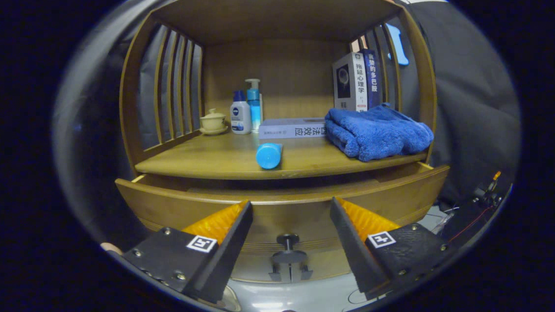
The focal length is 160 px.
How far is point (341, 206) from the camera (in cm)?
12.6
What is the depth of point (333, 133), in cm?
28.6
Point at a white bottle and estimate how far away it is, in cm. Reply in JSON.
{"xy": [240, 114], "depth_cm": 42.8}
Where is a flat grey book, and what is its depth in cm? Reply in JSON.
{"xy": [292, 128], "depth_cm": 38.1}
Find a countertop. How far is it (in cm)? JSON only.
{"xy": [218, 157], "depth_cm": 25.3}
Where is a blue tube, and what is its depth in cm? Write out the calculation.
Location: (269, 156)
Edges: (255, 156), (281, 156)
Size in pixels = 281 - 255 = 26 px
Actual size: about 3.2 cm
Distance from the camera = focal length * actual size / size in pixels = 160 * 3.2 / 26 = 19.7 cm
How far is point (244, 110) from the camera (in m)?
0.427
